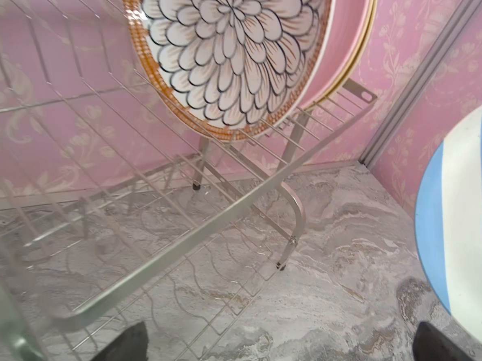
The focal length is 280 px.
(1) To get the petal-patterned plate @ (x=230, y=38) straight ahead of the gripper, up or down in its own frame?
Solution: up
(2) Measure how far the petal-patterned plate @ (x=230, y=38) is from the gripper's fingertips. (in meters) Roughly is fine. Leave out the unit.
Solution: 0.22
